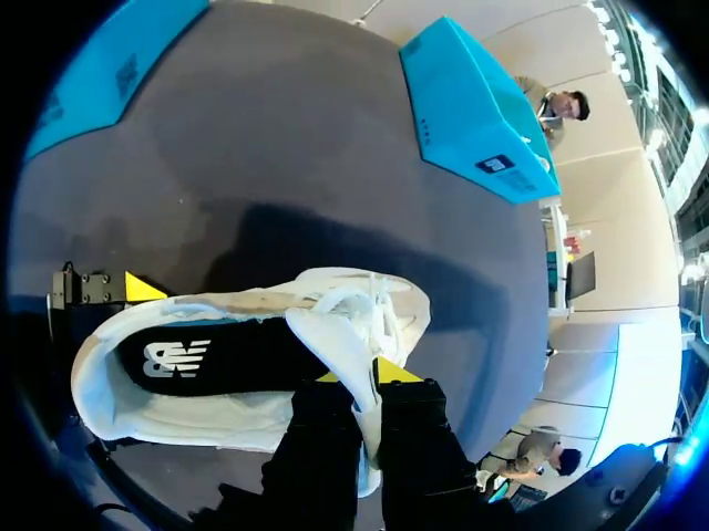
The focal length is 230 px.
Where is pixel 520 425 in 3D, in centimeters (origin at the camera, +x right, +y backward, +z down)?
(132.4, -140.8, 135.9)

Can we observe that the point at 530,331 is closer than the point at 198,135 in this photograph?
No

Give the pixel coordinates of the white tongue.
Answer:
(338, 337)

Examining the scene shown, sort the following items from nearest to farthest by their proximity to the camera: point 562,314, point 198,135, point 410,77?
point 198,135
point 410,77
point 562,314

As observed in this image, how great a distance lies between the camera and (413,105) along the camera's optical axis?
12.18 inches

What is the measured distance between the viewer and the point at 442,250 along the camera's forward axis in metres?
0.318

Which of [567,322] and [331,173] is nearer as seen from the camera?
[331,173]

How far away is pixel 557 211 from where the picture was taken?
119.6 cm

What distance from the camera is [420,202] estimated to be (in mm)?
299

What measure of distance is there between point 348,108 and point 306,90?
6.1 centimetres

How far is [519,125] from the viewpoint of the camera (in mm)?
451

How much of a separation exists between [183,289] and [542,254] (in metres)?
0.884

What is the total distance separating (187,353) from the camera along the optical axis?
0.116 m

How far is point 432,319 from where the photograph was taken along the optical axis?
0.299 m

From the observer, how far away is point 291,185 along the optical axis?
8.08 inches

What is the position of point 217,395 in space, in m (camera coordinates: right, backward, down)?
(-0.112, -0.126, 0.091)

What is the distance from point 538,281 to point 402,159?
599 millimetres

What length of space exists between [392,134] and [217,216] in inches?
9.67
